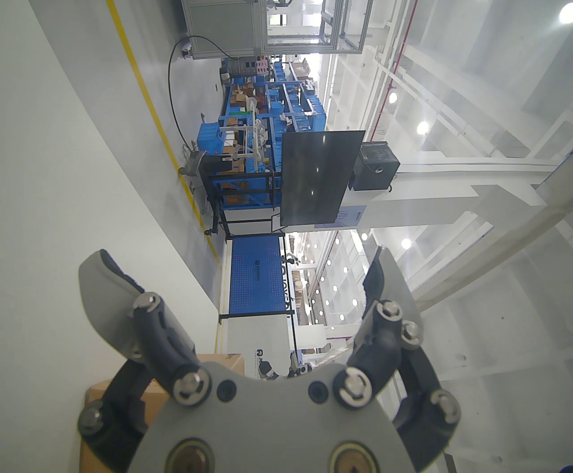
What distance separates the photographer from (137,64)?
55.57 inches

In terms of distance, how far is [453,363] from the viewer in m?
4.126

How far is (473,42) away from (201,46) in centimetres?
442.7

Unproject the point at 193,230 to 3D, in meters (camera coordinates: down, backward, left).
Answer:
(-0.111, -2.398, 0.901)

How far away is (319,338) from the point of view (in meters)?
5.206

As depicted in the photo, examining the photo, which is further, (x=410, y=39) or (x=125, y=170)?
(x=410, y=39)

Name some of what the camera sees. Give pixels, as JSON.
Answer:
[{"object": "box", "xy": [223, 359]}]

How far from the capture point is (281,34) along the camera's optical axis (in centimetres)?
254.6

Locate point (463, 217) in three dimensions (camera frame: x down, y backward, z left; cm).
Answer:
(-44.0, -387.0, -355.8)

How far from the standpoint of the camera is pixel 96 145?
283 mm

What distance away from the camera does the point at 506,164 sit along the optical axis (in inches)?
133.08

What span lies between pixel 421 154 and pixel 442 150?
0.633 meters

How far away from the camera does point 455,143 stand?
374.7 centimetres

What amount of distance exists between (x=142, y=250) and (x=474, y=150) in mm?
5172

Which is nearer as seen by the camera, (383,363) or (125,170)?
(383,363)

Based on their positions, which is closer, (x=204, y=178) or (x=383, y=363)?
(x=383, y=363)

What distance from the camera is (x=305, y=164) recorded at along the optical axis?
89.88 inches

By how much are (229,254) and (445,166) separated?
4054 millimetres
